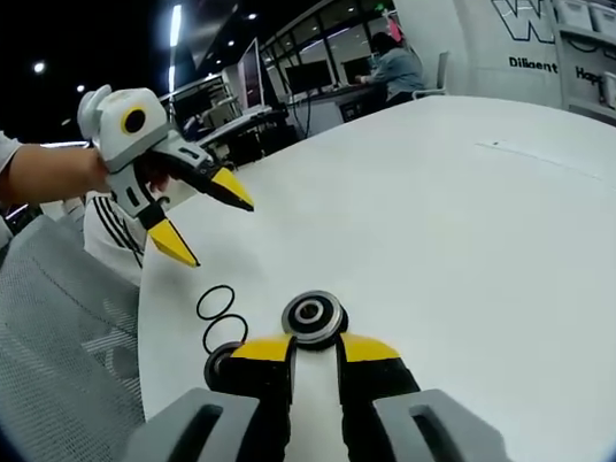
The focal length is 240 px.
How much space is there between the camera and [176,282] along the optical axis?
0.264 meters

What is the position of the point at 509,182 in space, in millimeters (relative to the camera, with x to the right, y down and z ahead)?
(254, -58, 223)

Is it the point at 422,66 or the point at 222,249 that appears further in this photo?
the point at 422,66

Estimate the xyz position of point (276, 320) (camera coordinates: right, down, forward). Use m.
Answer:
(-0.025, 0.070, 0.180)

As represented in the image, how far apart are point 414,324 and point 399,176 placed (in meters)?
0.231

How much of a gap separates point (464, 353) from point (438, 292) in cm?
5.3

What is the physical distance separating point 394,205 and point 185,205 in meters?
0.452

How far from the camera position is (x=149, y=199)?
18.0 cm

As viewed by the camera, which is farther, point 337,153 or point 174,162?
point 337,153

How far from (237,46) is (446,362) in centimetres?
518.1

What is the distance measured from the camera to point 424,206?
24.2cm

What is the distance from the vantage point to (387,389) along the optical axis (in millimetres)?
63

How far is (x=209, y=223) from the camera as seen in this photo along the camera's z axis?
37.3cm

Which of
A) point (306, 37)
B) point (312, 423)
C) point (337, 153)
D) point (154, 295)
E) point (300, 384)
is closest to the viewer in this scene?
point (312, 423)

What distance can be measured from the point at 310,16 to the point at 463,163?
438.8 cm

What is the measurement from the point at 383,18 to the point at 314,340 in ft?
12.302

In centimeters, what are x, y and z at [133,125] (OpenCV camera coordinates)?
(-15.5, -9.1, 15.9)

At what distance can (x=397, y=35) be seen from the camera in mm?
1657

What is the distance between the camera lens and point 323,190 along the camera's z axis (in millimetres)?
348

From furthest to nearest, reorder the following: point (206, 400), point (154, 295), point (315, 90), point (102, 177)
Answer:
point (315, 90) > point (154, 295) > point (102, 177) > point (206, 400)

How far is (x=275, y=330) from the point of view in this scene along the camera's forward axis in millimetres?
172

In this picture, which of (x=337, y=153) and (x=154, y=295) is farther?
(x=337, y=153)

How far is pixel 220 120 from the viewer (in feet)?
11.491
